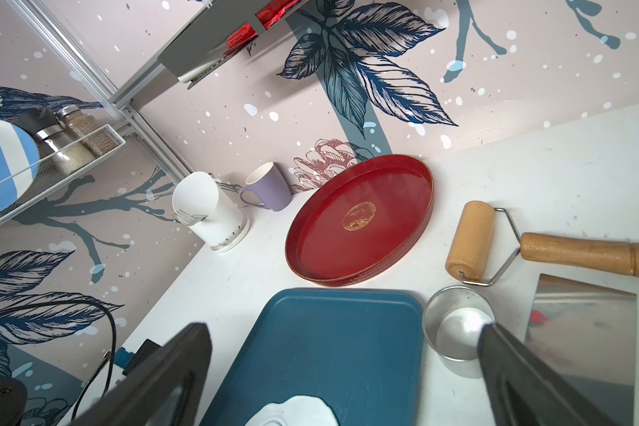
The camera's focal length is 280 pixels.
In the end effector frame, the vertical misalignment between the approach axis and the blue board at pixel (x=332, y=345) is 24.2 centimetres down.
Relative to the jaws, the side-to-side position of the blue board at pixel (x=332, y=345) is 1.6 centimetres to the left.
Only counting the approach direction, the dough is forward of the fingertip plane by 9.9 centimetres.
The lateral offset of the dough from the gripper fingertips is 4.6 centimetres to the left.
